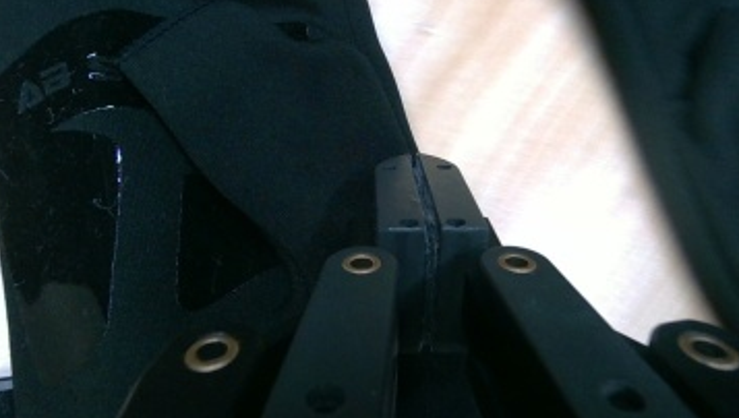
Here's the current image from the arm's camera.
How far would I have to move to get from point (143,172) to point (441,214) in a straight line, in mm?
Measured point to point, point (143,172) and point (441,214) are 62 mm apart.
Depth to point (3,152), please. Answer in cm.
The camera is separated from point (3,152) by 9 cm.
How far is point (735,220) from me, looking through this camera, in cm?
Looking through the camera, point (735,220) is about 12 cm away.
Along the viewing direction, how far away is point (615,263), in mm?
From the viewpoint of this photo, point (615,263) is 118 mm away.
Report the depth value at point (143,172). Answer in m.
Point (143,172) appears at a camera distance of 0.09 m.
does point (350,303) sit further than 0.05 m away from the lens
Yes
